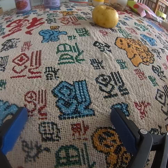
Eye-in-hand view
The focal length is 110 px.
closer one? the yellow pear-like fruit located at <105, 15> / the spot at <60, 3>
the yellow pear-like fruit located at <105, 15>

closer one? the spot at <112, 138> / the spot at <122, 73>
the spot at <112, 138>

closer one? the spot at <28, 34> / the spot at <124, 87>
the spot at <124, 87>

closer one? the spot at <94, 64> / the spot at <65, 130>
the spot at <65, 130>

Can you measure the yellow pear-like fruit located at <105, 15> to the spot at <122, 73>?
14.7 centimetres

